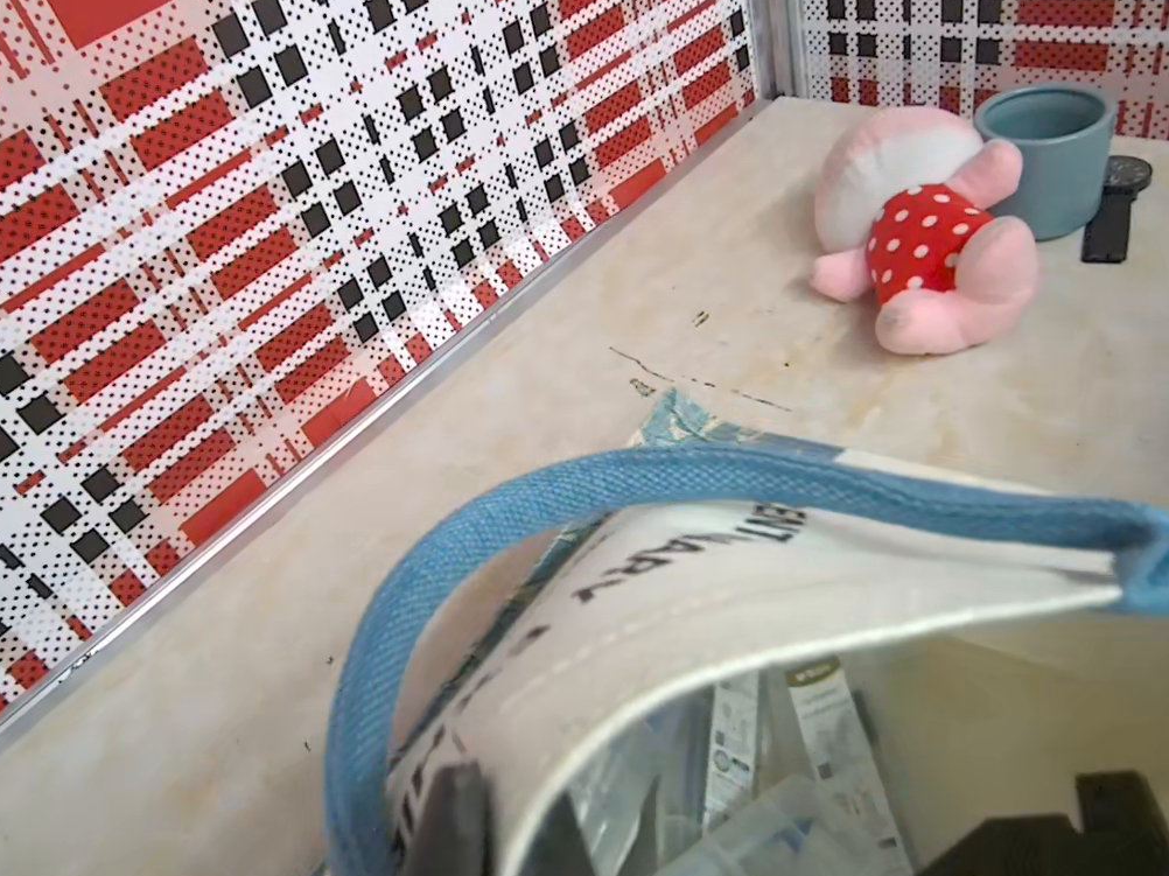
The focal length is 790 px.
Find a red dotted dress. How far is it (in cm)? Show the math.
Position in the image: (926, 222)
Endpoints: (875, 223), (954, 267)
Span in the image = sqrt((954 - 875)**2 + (267 - 223)**2) = 90 px
Actual span ~ 5.3 cm
Distance from the camera = focal length * actual span / span in the image = 790 * 5.3 / 90 = 46.5 cm
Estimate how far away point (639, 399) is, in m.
0.550
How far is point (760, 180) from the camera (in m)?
0.708
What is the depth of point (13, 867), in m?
0.445
